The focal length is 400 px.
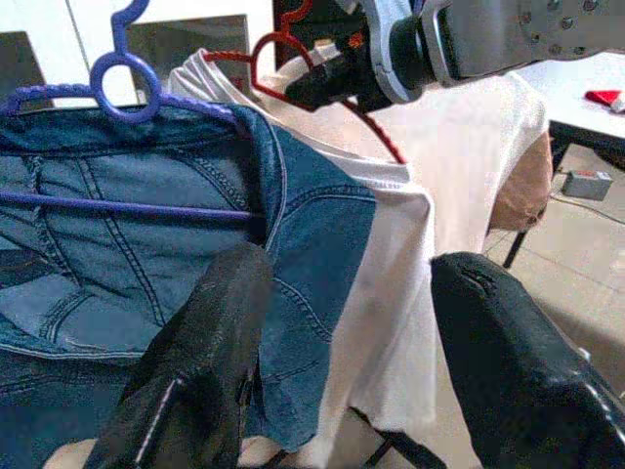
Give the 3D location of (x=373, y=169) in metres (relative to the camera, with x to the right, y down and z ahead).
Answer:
(0.046, -0.051, 0.319)

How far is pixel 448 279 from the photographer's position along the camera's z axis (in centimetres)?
9.0

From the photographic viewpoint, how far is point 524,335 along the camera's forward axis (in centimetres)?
6.4

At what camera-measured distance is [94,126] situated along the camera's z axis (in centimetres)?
24.5

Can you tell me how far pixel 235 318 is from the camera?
0.071m

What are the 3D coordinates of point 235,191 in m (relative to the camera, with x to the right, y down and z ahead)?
(-0.054, -0.028, 0.268)

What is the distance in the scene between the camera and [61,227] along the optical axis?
0.257 m

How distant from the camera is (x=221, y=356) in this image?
0.064 meters

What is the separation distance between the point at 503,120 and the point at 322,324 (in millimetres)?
337

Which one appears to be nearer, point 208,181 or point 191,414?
point 191,414

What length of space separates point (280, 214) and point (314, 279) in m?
0.073

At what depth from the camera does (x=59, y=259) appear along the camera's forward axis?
259 millimetres

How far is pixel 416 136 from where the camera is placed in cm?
45.2

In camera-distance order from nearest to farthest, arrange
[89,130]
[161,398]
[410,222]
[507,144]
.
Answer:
1. [161,398]
2. [89,130]
3. [410,222]
4. [507,144]

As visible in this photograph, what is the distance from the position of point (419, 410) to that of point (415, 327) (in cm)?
12.4

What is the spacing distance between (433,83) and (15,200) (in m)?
0.281

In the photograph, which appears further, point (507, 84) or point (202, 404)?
point (507, 84)

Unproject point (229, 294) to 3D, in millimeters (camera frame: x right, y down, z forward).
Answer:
(-16, 12, 75)

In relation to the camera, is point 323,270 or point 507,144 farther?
point 507,144

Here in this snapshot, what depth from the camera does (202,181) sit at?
0.262 metres

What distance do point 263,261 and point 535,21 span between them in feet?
0.671

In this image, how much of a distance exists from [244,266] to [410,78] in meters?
0.224

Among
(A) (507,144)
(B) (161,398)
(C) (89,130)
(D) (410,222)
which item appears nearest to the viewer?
(B) (161,398)
